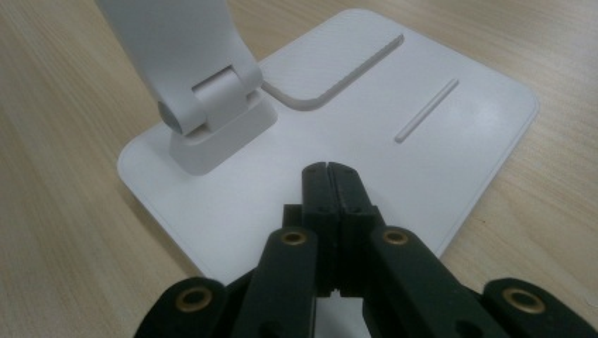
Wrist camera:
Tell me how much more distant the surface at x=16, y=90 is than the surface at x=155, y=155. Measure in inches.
2
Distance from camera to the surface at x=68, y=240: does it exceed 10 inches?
No.
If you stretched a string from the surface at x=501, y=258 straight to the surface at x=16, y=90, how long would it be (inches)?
10
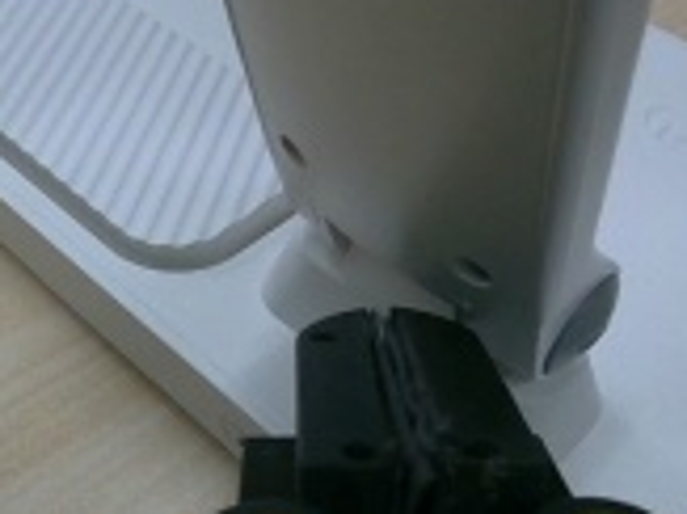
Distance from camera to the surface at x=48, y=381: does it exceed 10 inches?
No.
